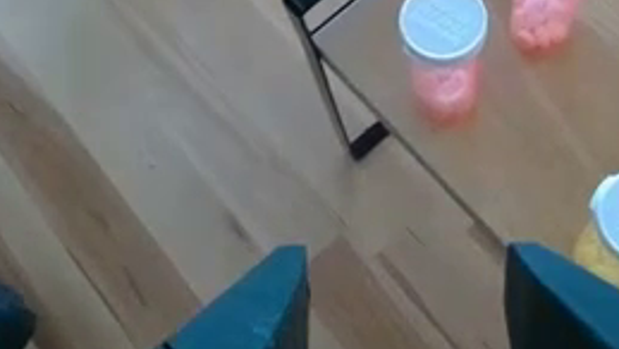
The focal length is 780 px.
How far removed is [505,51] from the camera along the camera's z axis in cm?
29.2

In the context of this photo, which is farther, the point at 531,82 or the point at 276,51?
the point at 276,51

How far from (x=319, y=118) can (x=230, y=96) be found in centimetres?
5.7

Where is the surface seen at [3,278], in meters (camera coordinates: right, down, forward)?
(-0.179, 0.061, 0.465)

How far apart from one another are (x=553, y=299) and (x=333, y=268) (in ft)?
1.143

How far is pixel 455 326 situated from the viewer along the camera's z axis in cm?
41.3

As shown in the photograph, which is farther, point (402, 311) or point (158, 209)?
point (158, 209)

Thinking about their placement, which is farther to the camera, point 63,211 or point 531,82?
point 63,211

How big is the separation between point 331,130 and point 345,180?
3.2 centimetres

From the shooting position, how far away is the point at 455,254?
0.424m

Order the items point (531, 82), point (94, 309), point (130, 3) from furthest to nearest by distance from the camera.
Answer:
1. point (130, 3)
2. point (94, 309)
3. point (531, 82)

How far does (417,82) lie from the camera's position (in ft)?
0.858

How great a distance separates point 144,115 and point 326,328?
0.172 meters

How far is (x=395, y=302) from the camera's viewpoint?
42.2 cm

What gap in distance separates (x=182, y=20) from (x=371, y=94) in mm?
235

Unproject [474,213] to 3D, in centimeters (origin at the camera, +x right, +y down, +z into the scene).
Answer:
(6.0, 1.4, 27.8)

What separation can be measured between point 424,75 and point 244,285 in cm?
16.8

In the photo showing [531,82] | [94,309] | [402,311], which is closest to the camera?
[531,82]

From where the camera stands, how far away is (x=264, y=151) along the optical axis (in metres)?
0.460

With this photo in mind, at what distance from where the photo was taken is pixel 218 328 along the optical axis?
0.079 meters

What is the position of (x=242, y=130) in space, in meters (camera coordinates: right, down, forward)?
(-0.039, -0.027, 0.467)

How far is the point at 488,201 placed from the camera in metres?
0.276

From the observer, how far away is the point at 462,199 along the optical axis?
278 millimetres
